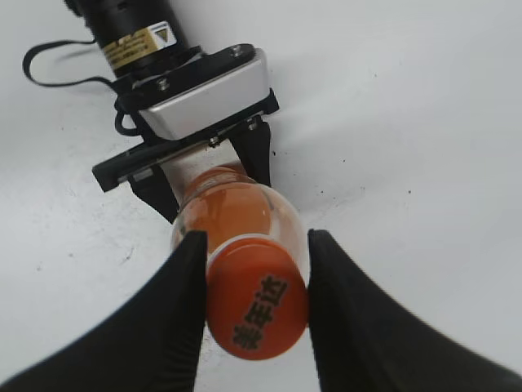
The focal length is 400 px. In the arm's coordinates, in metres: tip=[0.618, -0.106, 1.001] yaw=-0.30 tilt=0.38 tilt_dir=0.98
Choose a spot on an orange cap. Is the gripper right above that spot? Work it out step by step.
Orange cap: pixel (257, 306)
Spot straight below the gripper: (259, 264)
Gap right in the image ≈ -0.003 m
Gap up in the image ≈ -0.008 m
Image right, in the arm's axes = (cos(yaw), sin(yaw)) = (cos(-0.30), sin(-0.30)) = (0.955, -0.296)
Image up, in the arm's axes = (-sin(yaw), cos(yaw)) = (0.296, 0.955)
Move = gap right · image right + gap up · image up = -0.003 · (0.955, -0.296) + (-0.008) · (0.296, 0.955) = (-0.005, -0.007) m
Goal = tip + move = (0.618, -0.106) + (-0.005, -0.007) = (0.613, -0.113) m
Length of the move = √((-0.005)² + (-0.007)²) = 0.009 m
Lined up (within 0.02 m)? 0.009 < 0.02, so yes
